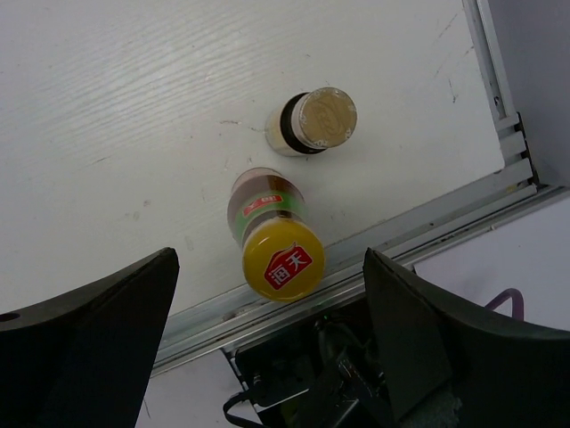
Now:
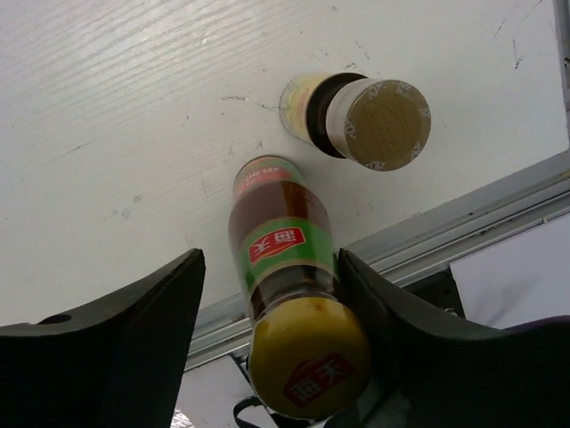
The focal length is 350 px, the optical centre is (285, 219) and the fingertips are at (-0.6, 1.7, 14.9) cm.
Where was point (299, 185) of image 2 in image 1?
[282, 178]
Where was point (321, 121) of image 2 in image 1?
[290, 125]
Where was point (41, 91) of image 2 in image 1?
[77, 114]
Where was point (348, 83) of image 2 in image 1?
[304, 95]
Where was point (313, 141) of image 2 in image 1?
[288, 142]
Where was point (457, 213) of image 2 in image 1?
[419, 222]
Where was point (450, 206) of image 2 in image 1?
[411, 215]
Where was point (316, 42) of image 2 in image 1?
[294, 80]
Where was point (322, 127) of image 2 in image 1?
[290, 128]
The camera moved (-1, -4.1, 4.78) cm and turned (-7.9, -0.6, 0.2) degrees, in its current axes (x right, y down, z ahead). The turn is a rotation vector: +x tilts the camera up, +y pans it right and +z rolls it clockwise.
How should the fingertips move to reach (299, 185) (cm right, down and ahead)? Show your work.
In image 1: (282, 178)
Lens distortion: small
Without the rotation = (282, 178) rotated by (7.9, 0.6, -0.2) degrees = (285, 128)
Disparity in y = 128 - 185 = -57 px
Pixels from centre = 128 - 219 = -91 px
Depth = (focal length * move down - pixels from centre * move ahead) / disparity = (350 * (-4.1) - (-91) * 4.78) / (-57) = (-1435 - (-434.98)) / (-57) = -1000.02 / (-57) = 17.5 cm
Right of the camera = (x - centre x) * depth / focal length = (299 - 285) * 17.5 / 350 = 0.7 cm
Down from the camera = (y - centre y) * depth / focal length = (185 - 219) * 17.5 / 350 = -1.7 cm
From the fingertips = (right, down, depth) - fingertips = (0.7, -1.7, 17.5) - (-0.6, 1.7, 14.9) = (1.3, -3.4, 2.6) cm
Would closing now pinch that exact spot? no
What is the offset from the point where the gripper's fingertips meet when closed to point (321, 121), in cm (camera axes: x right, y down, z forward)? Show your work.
In image 1: (290, 125)
Lens distortion: small
Without the rotation = (290, 125) rotated by (7.9, 0.6, -0.2) degrees = (294, 71)
Disparity in y = 71 - 121 = -50 px
Pixels from centre = 71 - 219 = -148 px
Depth = (focal length * move down - pixels from centre * move ahead) / disparity = (350 * (-4.1) - (-148) * 4.78) / (-50) = (-1435 - (-707.44)) / (-50) = -727.56 / (-50) = 14.6 cm
Right of the camera = (x - centre x) * depth / focal length = (321 - 285) * 14.6 / 350 = 1.5 cm
Down from the camera = (y - centre y) * depth / focal length = (121 - 219) * 14.6 / 350 = -4.1 cm
From the fingertips = (right, down, depth) - fingertips = (1.5, -4.1, 14.6) - (-0.6, 1.7, 14.9) = (2.1, -5.8, -0.3) cm
Would closing now pinch that exact spot? no
